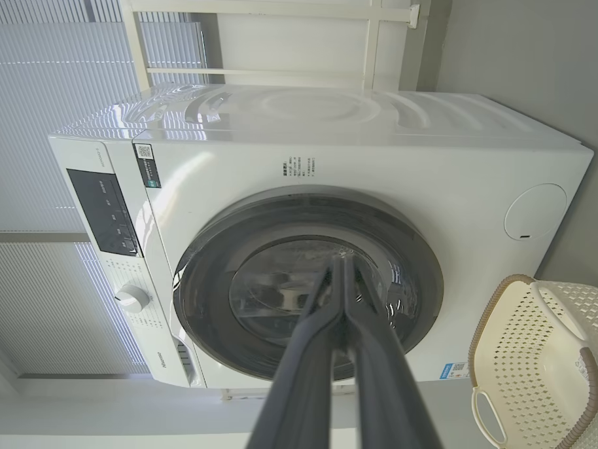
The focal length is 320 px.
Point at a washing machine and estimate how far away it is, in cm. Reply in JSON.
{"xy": [236, 181], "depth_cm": 44.3}
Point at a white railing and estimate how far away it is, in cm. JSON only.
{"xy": [373, 12], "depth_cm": 97.7}
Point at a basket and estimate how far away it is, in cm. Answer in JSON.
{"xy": [544, 351], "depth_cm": 55.9}
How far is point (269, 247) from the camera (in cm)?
49.0
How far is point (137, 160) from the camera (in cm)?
42.5
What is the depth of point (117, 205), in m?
0.464
